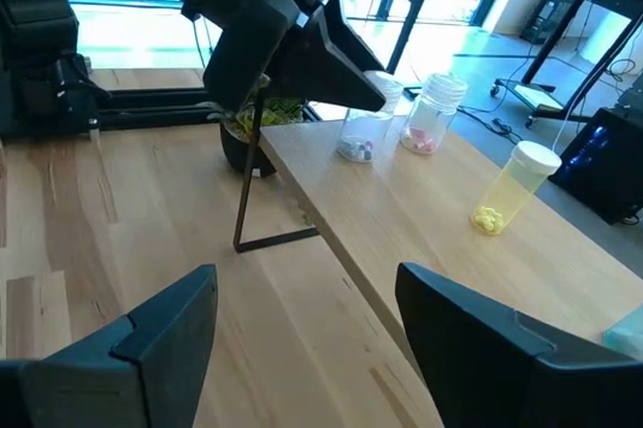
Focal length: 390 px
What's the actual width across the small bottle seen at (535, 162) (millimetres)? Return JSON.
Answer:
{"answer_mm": 24}
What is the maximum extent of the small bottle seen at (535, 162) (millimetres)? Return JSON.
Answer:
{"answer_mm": 65}
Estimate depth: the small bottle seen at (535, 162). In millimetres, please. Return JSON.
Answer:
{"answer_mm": 228}
